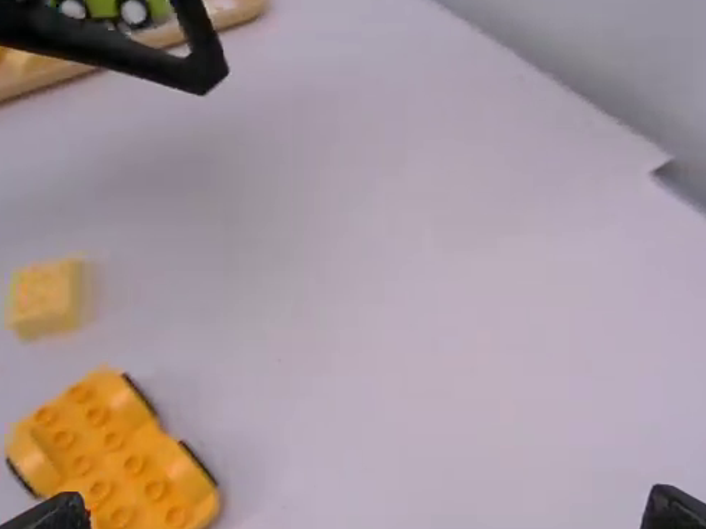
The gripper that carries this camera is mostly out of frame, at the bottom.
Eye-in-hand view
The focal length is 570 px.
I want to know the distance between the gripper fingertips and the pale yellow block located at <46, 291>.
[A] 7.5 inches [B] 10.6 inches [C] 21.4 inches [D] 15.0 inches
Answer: B
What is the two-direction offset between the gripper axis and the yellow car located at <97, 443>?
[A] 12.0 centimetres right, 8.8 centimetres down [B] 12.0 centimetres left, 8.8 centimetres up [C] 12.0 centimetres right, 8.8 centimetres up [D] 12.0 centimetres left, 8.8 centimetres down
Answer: D
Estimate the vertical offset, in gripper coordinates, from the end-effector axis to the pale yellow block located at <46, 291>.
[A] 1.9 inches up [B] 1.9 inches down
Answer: B
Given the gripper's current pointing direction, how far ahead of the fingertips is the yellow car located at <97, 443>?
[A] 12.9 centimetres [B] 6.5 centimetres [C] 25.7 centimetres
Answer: A
